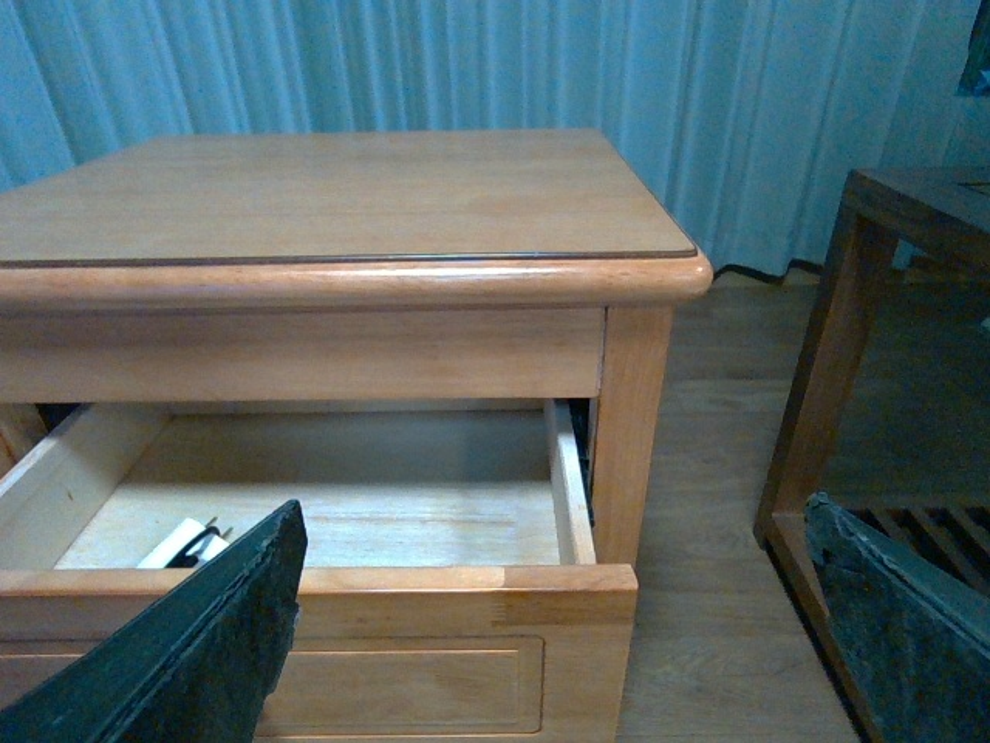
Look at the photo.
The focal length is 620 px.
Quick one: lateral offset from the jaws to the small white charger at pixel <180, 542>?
left 203 mm
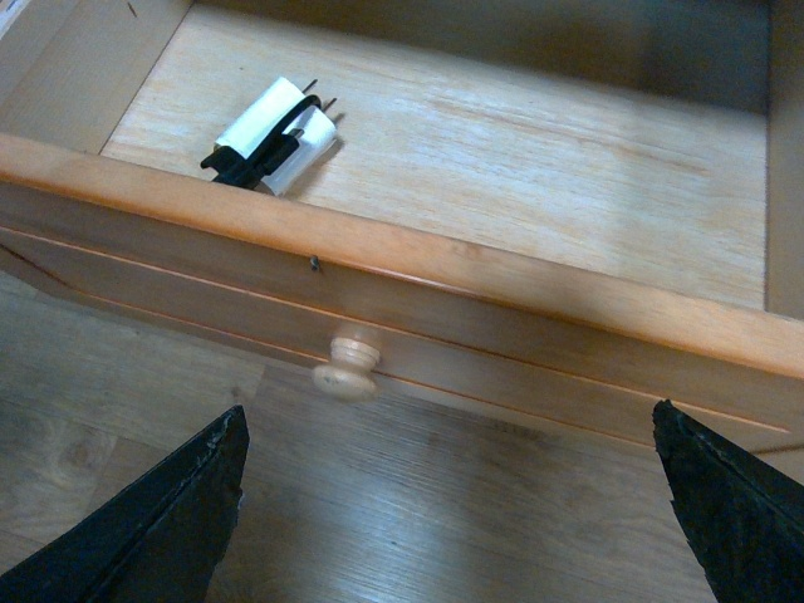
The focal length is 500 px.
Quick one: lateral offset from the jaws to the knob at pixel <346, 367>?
left 27 mm
